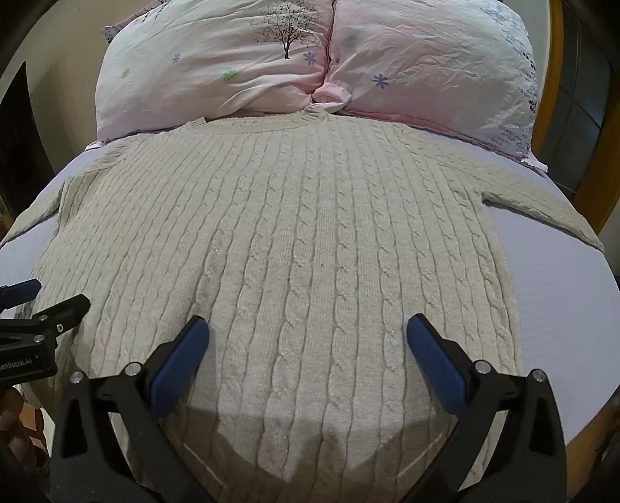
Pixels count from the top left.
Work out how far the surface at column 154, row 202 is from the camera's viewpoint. 0.209 m
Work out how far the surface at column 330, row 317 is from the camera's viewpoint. 0.144 m
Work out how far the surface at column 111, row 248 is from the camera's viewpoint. 0.169 m
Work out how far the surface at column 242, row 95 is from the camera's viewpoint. 0.314 m
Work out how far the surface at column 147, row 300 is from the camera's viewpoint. 0.144 m
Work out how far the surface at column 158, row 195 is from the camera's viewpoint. 0.216 m
